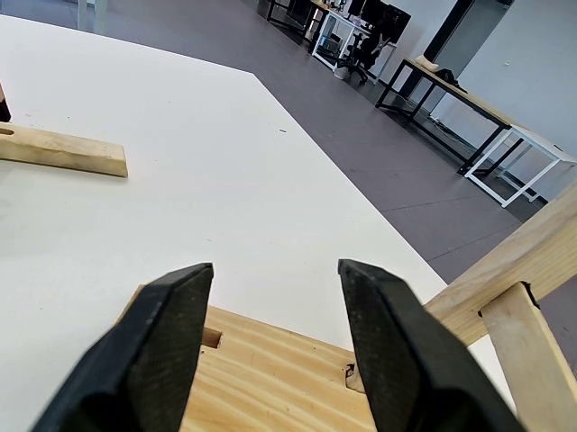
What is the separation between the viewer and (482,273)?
0.146m

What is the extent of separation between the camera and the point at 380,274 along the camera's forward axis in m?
0.079

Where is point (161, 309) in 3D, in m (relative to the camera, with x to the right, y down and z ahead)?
(-0.029, 0.016, 0.066)

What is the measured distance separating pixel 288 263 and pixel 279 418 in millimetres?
139

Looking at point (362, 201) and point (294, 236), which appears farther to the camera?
point (362, 201)

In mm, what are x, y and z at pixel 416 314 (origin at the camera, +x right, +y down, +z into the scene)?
(31, 17, 64)

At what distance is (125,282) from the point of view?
20.7 cm

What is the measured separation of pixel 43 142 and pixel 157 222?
0.427ft

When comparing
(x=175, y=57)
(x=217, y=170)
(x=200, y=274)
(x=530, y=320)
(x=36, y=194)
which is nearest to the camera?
(x=200, y=274)

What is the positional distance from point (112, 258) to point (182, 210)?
8.2cm

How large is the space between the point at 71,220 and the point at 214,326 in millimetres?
150

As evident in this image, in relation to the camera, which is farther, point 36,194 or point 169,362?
point 36,194

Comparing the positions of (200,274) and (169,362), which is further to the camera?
(200,274)

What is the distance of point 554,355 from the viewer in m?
0.107

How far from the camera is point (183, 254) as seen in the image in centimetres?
24.1

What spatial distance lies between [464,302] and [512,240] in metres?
0.040

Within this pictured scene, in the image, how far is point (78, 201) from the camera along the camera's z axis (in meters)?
0.242

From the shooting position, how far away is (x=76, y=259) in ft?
0.679

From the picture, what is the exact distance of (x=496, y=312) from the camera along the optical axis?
13.9 cm

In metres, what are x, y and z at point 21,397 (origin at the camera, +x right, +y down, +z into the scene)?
(-0.144, 0.086, 0.145)

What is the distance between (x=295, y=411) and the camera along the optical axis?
0.177 meters

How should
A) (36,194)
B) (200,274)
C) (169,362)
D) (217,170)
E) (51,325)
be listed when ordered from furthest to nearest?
(217,170)
(36,194)
(51,325)
(200,274)
(169,362)

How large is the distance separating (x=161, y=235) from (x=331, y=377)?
0.607 ft
